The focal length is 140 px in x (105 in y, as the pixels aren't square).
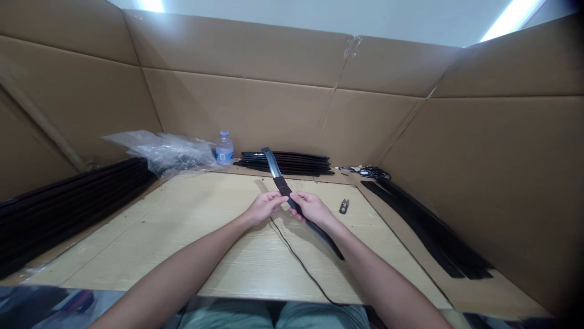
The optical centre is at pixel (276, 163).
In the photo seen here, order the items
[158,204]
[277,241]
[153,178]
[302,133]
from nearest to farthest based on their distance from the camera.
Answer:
[277,241] → [158,204] → [153,178] → [302,133]

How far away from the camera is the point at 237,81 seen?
53.5 centimetres

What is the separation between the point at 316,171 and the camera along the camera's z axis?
0.649 meters

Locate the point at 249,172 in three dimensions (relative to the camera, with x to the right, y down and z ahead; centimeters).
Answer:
(-11.7, 5.0, 61.5)

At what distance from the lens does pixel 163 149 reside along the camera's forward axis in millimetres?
457

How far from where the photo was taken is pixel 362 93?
54.1cm

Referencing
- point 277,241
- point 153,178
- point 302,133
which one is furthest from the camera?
point 302,133

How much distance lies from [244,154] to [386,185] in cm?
63.9

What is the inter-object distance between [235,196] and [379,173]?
2.207 feet

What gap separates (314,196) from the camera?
0.345m

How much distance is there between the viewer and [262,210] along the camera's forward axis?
33.1cm

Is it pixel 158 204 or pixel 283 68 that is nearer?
pixel 158 204

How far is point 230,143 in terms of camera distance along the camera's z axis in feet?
2.036

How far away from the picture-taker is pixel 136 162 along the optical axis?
47.7cm

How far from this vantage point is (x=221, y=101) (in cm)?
58.9

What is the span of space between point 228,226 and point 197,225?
0.393 feet

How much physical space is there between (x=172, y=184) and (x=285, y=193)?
0.416 metres

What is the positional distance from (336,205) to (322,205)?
0.207 m

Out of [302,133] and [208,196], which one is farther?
[302,133]

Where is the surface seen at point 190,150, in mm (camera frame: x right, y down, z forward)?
(-302, -65, 505)

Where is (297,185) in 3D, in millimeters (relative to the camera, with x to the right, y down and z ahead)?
(81, 115, 571)

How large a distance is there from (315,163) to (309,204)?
1.247 feet

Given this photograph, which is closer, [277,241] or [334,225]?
[334,225]
